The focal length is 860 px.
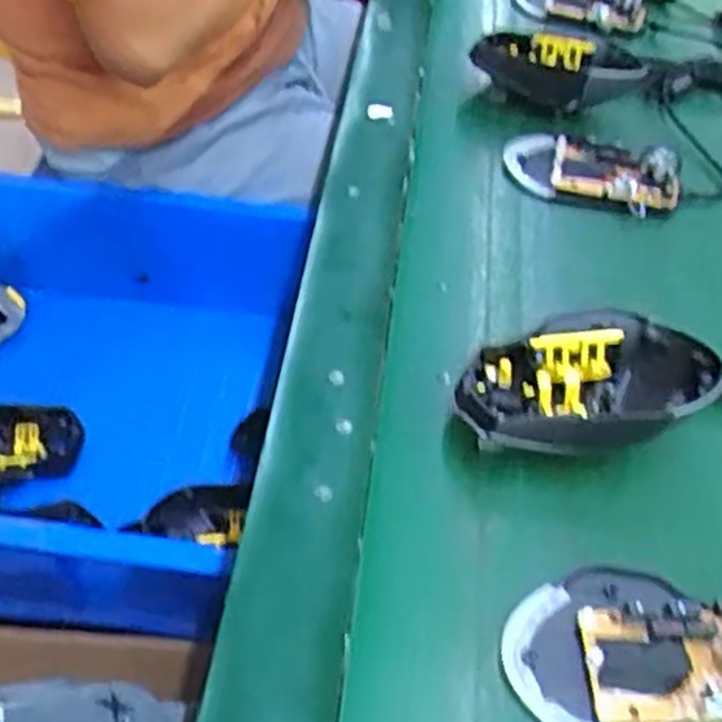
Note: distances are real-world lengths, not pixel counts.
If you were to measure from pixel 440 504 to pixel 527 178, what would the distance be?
248mm

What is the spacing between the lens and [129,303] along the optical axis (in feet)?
3.04

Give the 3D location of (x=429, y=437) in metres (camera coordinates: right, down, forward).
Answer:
(0.033, 0.037, 0.417)

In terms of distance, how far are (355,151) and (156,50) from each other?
0.20 meters

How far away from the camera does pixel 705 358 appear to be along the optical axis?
1.295ft

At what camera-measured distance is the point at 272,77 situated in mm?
890

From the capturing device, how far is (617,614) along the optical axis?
343 millimetres

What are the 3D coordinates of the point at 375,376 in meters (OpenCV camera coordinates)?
(0.007, 0.008, 0.436)

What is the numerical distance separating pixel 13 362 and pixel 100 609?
38.4 cm

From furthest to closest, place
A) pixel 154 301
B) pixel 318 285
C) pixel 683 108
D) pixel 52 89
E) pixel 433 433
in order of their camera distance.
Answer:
pixel 154 301 → pixel 52 89 → pixel 683 108 → pixel 318 285 → pixel 433 433

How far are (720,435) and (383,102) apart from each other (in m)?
0.32

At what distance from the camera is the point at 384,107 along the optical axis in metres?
0.59

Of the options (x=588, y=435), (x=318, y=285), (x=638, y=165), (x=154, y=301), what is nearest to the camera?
(x=588, y=435)

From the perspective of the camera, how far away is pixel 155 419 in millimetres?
985

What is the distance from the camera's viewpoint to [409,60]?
24.48 inches

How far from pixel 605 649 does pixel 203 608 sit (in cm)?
40.1

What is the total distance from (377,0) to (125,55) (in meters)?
0.21

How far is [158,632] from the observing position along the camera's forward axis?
68.4 cm

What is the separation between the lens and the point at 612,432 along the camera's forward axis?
1.252 feet

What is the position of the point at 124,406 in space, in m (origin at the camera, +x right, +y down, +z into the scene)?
(-0.268, 0.052, 0.982)

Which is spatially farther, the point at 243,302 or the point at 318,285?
the point at 243,302

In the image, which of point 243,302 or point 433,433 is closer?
point 433,433

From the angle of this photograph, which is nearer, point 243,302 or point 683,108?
point 683,108
